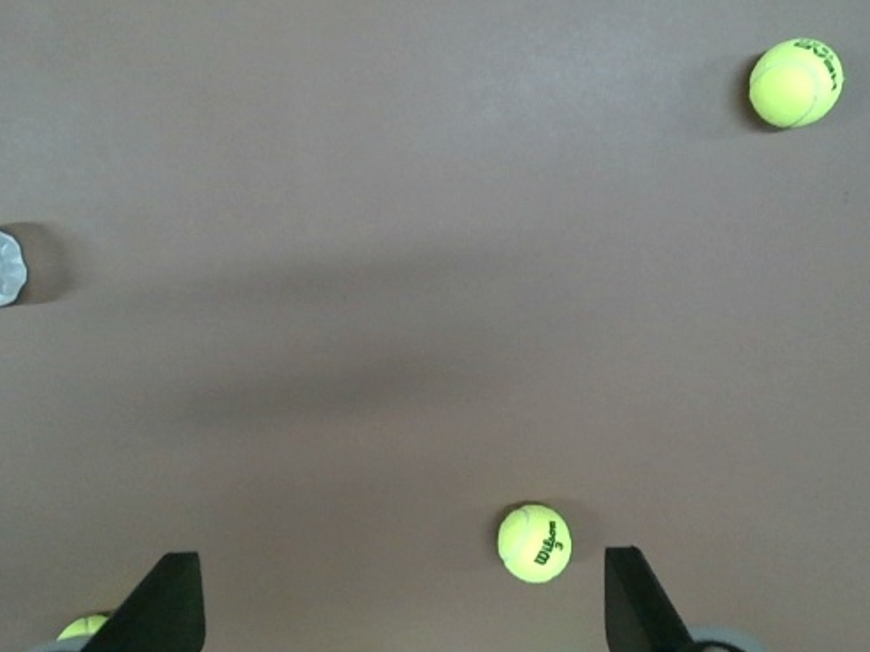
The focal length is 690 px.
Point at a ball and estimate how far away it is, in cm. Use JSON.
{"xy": [796, 76], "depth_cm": 51.4}
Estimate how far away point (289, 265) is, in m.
0.62
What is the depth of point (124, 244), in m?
0.62
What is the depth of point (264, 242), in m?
0.62
